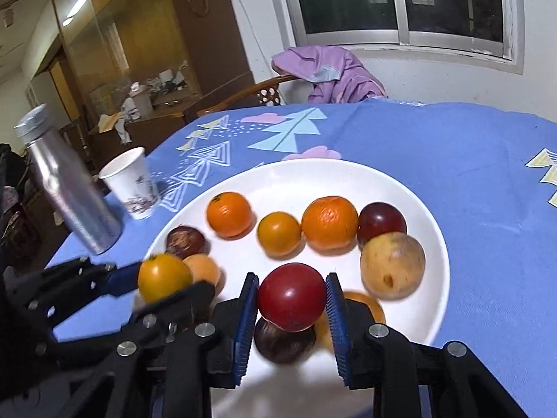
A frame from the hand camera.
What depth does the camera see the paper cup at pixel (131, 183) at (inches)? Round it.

It's 12 inches away.

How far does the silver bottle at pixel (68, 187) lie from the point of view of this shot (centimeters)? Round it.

Somewhere near 24 centimeters.

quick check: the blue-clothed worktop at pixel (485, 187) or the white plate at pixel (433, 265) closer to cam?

The white plate is nearer the lens.

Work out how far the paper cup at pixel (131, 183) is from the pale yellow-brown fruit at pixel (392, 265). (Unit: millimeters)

Somewhere around 317 millimeters.

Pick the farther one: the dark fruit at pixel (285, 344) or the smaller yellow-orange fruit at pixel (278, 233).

The smaller yellow-orange fruit is further.

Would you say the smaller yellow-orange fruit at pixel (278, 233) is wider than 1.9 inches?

no

